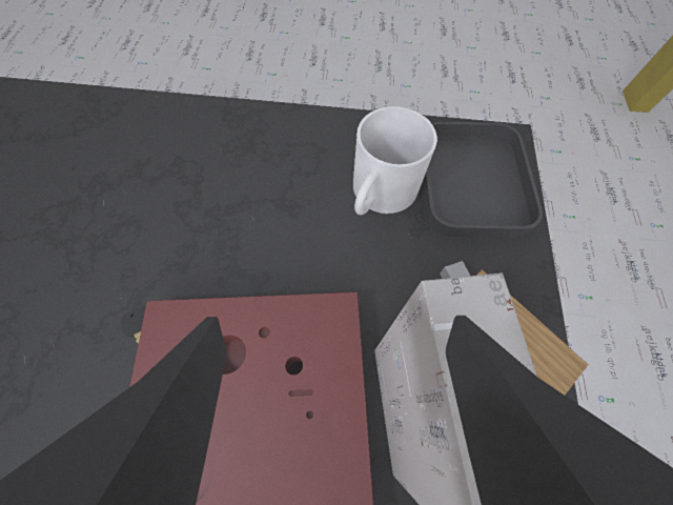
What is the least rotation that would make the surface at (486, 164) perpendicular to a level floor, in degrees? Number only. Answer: 90
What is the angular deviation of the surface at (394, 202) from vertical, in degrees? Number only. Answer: 0
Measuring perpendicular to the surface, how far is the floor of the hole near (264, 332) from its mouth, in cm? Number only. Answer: 0.6
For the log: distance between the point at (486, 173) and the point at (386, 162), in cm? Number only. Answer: 13.4
